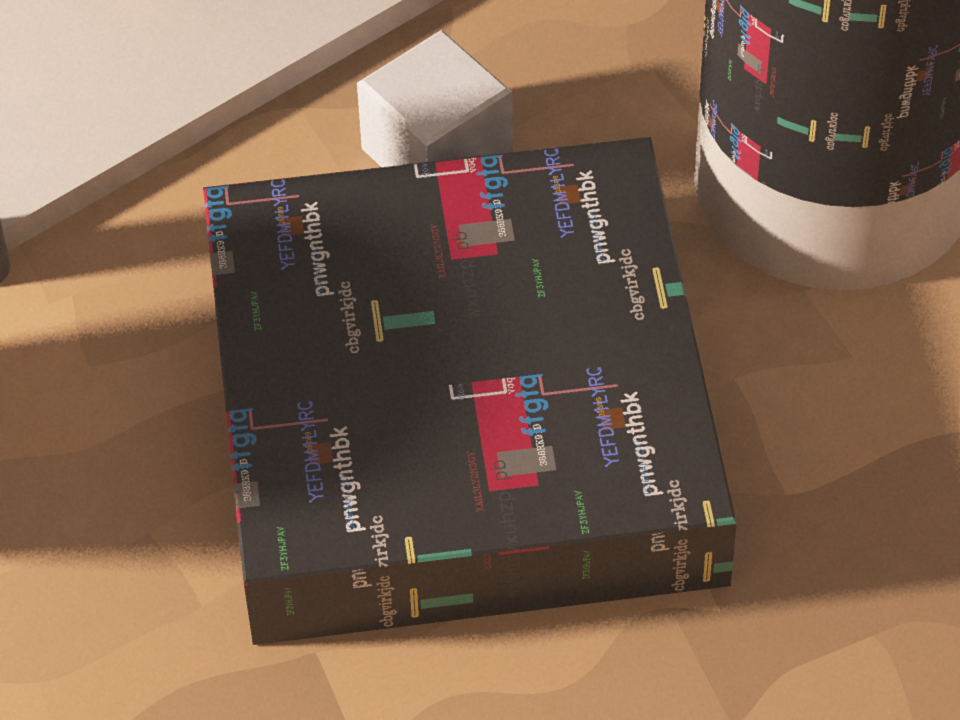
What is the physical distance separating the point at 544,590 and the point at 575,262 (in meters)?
0.102

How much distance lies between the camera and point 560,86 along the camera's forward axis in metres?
0.966

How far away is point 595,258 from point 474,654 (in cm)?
12.5

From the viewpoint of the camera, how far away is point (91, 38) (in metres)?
0.967

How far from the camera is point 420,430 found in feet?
2.771

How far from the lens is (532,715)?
32.60 inches

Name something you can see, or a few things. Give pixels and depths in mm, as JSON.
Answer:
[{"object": "box", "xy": [463, 392], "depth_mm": 852}]

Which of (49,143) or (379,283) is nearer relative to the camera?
(379,283)

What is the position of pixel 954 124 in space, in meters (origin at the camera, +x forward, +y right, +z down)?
(0.867, 0.138, -0.068)

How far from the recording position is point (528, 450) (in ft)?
2.755

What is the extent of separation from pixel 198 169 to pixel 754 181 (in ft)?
0.593

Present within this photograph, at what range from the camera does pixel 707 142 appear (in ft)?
2.975

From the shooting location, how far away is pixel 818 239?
0.897 meters

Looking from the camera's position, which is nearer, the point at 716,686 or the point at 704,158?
the point at 716,686

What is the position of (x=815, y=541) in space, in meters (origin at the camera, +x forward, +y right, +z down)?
(0.861, 0.097, 0.052)

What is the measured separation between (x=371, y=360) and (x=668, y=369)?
0.280 feet

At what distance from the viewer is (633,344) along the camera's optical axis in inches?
33.91
